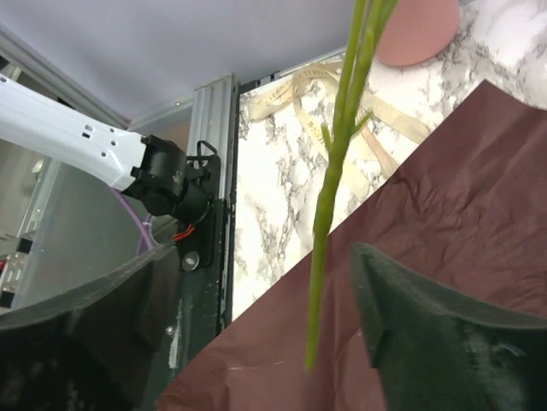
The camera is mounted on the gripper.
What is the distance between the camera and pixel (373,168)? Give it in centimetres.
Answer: Roughly 44.0 centimeters from the viewpoint.
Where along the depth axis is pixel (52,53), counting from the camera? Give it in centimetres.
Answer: Pixel (52,53) sits about 61.0 centimeters away.
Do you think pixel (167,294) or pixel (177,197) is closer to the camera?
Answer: Pixel (167,294) is in front.
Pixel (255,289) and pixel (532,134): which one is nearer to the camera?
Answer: Pixel (532,134) is nearer the lens.
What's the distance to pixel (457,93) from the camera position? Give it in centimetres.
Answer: I'd say 43.0 centimeters.
